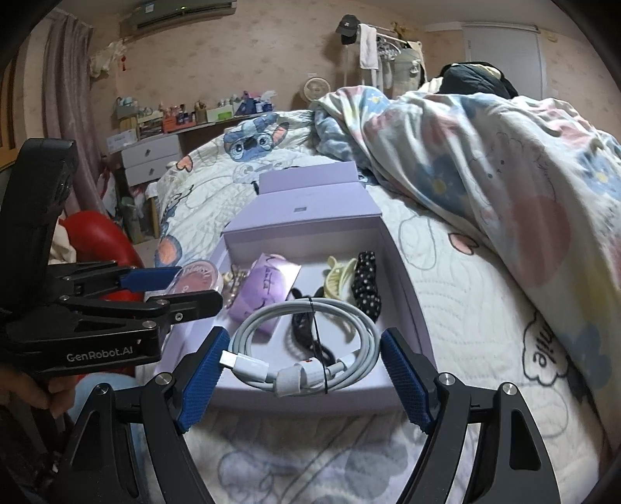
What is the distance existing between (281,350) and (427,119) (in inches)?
19.98

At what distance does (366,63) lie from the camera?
1.128 m

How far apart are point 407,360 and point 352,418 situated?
0.400 ft

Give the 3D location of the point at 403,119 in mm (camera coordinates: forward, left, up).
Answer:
(444, -225, 336)

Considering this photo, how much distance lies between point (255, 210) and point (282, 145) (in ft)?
1.635

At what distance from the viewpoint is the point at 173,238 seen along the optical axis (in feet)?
1.278

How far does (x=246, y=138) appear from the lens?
710 mm

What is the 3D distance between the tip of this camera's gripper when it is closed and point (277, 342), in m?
0.116

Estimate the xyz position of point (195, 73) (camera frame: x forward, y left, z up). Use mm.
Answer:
(1240, 850, 1465)

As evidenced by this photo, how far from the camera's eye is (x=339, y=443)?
15.3cm

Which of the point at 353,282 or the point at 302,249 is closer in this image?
the point at 353,282

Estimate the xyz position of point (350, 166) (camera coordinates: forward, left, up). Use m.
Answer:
(0.492, -0.098, 0.217)

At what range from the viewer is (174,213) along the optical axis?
466mm

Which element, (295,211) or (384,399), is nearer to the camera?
(384,399)

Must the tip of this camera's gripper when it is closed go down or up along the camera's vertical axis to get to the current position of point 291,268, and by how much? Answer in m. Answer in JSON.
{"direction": "up", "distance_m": 0.032}

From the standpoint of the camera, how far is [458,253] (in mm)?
297

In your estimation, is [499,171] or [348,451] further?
[499,171]

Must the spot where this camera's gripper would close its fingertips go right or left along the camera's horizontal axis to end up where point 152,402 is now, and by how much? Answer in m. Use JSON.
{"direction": "left", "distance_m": 0.051}

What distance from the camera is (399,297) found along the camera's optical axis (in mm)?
231

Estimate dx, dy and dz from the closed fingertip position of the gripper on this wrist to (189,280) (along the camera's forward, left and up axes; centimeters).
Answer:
(4.1, 9.2, 2.4)

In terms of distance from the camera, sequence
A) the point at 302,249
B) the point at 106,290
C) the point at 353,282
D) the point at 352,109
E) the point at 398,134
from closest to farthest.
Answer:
the point at 106,290 → the point at 353,282 → the point at 302,249 → the point at 398,134 → the point at 352,109

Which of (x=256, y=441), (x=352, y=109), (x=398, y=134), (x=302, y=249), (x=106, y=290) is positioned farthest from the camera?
(x=352, y=109)

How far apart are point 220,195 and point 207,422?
0.484m

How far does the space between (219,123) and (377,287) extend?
58.67 inches

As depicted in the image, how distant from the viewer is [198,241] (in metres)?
0.393

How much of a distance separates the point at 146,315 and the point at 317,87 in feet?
6.331

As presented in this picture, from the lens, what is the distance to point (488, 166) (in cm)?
27.5
